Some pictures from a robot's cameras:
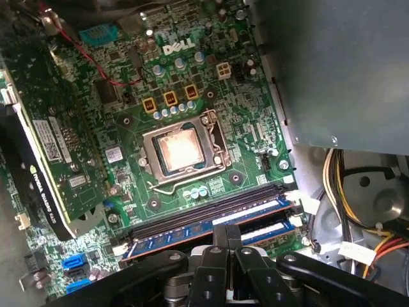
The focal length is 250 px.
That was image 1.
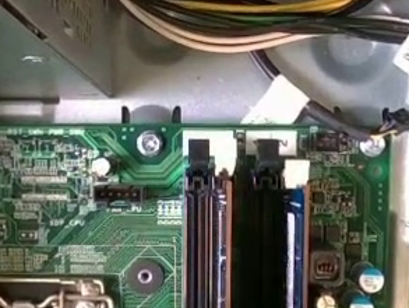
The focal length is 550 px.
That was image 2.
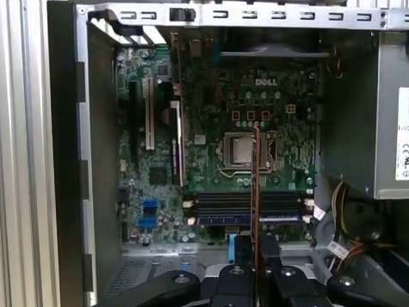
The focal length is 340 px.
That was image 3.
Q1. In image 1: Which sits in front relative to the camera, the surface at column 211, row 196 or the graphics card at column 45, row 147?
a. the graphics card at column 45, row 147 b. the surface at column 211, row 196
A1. a

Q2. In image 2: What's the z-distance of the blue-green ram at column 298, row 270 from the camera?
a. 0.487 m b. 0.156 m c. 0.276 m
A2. b

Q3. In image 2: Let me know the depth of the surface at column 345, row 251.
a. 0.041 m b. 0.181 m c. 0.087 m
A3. b

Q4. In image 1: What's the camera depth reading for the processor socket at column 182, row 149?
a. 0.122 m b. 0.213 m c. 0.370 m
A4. b

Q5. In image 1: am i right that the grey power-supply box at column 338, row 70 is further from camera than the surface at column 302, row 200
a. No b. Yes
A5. a

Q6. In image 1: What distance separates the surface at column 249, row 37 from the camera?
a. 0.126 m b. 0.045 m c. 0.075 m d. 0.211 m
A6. d

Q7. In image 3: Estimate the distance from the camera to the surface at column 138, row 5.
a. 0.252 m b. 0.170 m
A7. a

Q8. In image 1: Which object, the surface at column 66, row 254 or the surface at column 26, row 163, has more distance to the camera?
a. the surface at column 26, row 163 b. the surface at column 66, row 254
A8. b

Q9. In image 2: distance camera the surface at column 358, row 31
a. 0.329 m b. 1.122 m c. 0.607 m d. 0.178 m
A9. d

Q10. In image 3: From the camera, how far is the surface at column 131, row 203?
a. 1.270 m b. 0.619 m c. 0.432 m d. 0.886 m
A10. c

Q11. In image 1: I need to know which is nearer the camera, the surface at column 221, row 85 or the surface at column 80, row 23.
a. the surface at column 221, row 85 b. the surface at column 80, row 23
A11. b

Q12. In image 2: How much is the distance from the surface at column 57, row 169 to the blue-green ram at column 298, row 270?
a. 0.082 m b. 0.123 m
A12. a

